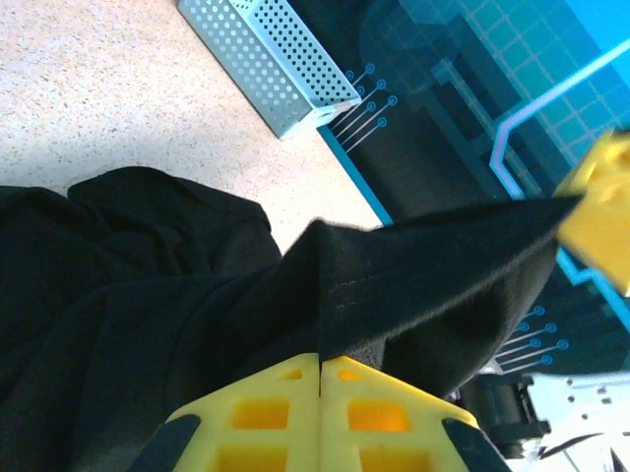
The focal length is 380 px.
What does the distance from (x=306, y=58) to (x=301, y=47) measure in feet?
0.07

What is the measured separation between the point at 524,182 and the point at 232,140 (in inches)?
18.76

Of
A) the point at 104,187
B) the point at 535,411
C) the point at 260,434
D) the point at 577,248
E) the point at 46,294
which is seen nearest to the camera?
the point at 260,434

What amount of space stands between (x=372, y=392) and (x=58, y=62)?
47.7 cm

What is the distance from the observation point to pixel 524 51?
582 mm

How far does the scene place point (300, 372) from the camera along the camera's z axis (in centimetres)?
8.0

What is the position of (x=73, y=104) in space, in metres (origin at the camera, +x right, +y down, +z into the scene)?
(-0.244, -0.132, 0.384)

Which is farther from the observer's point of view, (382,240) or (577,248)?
(577,248)

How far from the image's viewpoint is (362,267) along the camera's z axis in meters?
0.10

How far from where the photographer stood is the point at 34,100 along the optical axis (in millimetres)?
356

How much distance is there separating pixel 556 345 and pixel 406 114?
49.7cm

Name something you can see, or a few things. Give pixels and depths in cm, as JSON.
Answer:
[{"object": "t-shirt", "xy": [413, 285], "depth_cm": 9.8}]

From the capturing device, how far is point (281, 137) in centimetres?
60.9

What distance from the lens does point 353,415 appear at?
69 mm

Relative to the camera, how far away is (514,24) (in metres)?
0.58

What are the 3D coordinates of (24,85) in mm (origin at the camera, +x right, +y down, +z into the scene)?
(-274, -142, 357)

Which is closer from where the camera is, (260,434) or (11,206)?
(260,434)

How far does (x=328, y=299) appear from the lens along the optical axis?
9.7 cm
